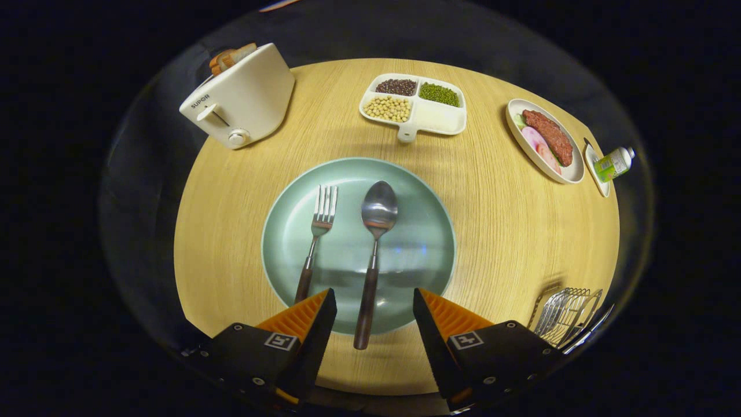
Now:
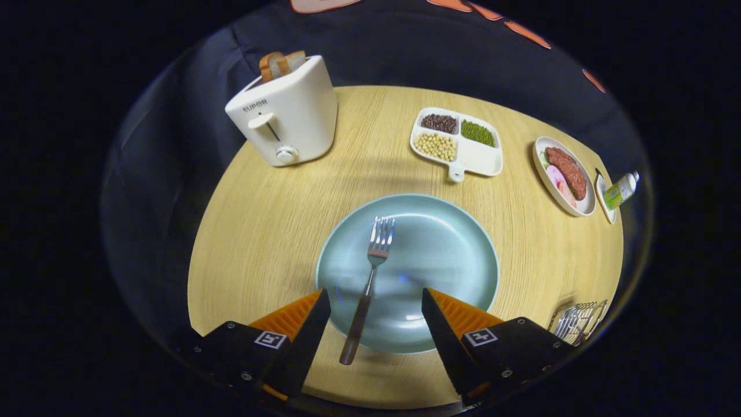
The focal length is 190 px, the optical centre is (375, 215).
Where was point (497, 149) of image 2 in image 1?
[461, 108]
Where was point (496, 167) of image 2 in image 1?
[458, 126]
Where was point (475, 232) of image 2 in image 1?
[426, 196]
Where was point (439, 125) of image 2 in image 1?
[395, 88]
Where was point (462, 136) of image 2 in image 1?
[419, 97]
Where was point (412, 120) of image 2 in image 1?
[366, 86]
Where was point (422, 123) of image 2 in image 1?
[377, 88]
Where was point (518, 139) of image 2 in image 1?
[490, 101]
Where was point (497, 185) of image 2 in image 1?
[460, 145]
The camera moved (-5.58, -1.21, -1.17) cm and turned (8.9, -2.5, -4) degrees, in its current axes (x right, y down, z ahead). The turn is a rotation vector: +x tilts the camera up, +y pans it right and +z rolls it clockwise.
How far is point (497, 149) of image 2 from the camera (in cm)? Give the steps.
Match in image 1: (461, 108)
Lens distortion: too large to triangulate
Depth by eye ≈ 26.0 cm
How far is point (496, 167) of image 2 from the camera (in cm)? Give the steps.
Match in image 1: (458, 126)
Lens distortion: too large to triangulate
Depth by eye ≈ 24.9 cm
